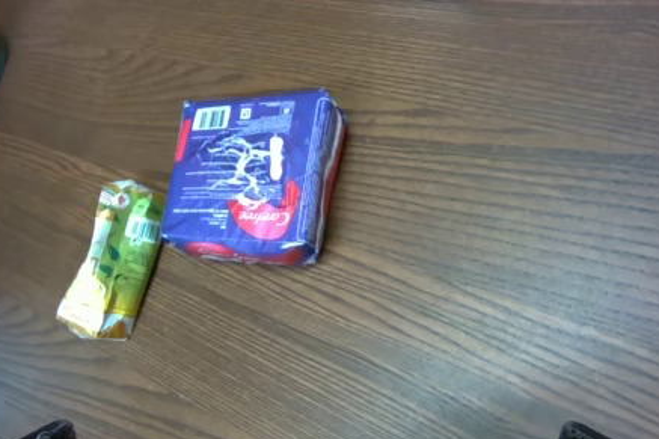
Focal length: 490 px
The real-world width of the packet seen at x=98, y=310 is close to 5.2 cm.
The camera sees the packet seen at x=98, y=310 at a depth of 40.3 cm.
